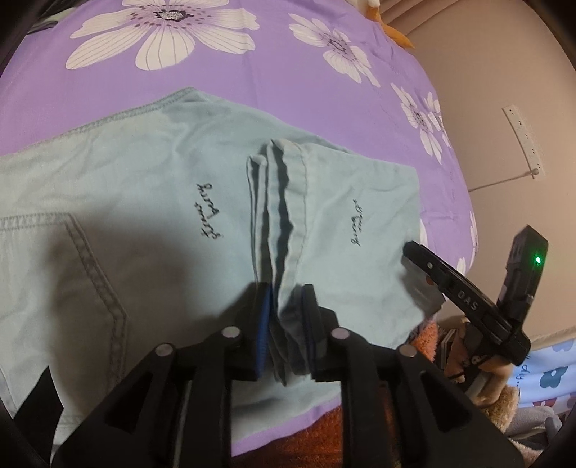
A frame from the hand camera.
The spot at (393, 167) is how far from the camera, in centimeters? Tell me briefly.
20.3 centimeters or so.
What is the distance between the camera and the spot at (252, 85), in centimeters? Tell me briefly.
Roughly 16.3 centimeters from the viewpoint.
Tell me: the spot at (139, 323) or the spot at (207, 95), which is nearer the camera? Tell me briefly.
That would be the spot at (139, 323).
